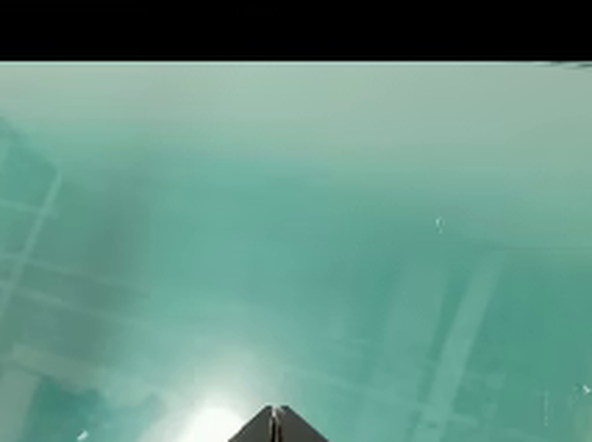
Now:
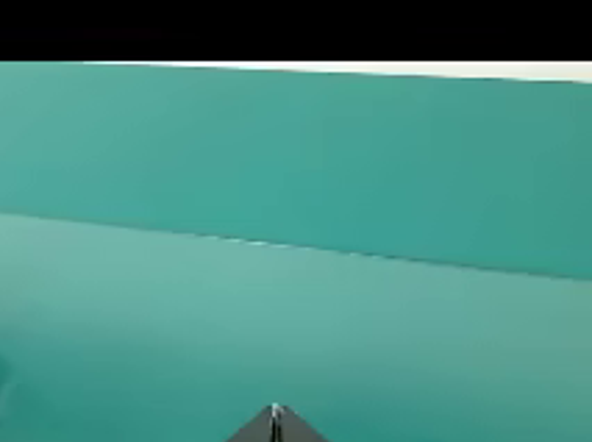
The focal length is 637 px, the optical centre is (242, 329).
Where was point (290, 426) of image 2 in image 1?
on the gripper
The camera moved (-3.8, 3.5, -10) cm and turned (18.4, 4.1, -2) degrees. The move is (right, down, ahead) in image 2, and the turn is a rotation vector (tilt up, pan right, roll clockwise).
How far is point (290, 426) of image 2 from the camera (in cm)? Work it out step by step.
Same point in image 1: it moves with the camera, so can't triangulate
Estimated depth ≈ 15.4 cm
